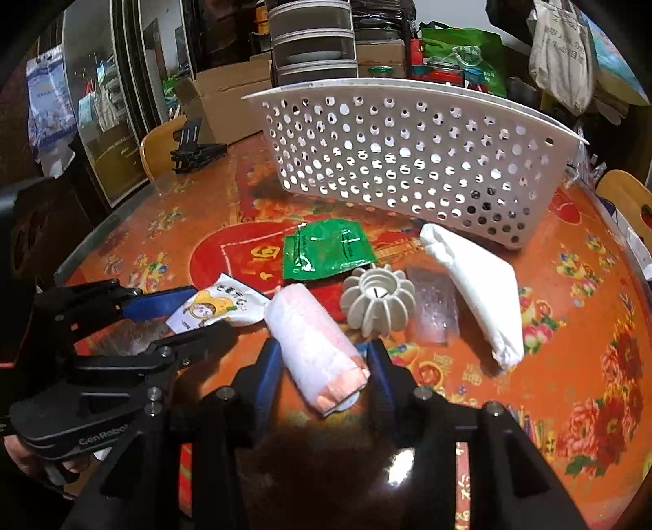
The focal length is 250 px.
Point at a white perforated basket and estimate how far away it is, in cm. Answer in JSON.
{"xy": [463, 159], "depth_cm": 14.0}
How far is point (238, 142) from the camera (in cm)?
50.4
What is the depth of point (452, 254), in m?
0.131
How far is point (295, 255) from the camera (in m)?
0.182
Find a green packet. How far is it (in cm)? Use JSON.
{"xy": [329, 247], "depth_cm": 18.9}
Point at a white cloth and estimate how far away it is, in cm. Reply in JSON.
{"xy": [485, 280], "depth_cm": 12.6}
